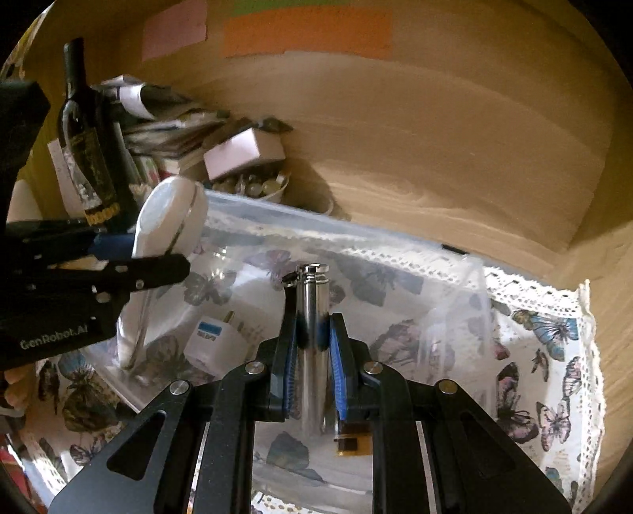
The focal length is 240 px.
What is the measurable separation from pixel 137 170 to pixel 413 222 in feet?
1.179

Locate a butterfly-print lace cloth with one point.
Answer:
(554, 356)

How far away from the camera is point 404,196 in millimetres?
279

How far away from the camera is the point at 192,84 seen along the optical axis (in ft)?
0.833

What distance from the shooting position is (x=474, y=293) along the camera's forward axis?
8.45 inches

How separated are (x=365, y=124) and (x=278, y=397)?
0.890ft

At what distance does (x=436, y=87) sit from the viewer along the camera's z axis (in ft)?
0.592

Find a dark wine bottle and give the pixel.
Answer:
(90, 157)

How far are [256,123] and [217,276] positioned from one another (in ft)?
0.548

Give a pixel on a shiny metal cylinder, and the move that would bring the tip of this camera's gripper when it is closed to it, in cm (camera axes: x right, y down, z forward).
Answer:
(312, 316), offset (0.0, -1.2, -2.0)

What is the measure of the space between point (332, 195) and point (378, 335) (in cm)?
19.7

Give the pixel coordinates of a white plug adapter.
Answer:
(214, 340)

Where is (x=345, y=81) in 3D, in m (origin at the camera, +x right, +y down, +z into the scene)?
(0.038, -0.197, 0.211)

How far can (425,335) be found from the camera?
0.603ft

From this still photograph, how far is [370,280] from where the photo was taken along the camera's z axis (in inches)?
8.88

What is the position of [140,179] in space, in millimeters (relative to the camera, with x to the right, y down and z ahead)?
(-213, -105, 240)

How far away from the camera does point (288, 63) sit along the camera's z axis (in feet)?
0.695

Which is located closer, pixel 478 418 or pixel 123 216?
pixel 478 418

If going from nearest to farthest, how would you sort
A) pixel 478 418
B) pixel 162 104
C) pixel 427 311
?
pixel 478 418 < pixel 427 311 < pixel 162 104

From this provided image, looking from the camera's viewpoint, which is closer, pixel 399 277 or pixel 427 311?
pixel 427 311

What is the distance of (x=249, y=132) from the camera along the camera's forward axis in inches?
8.69
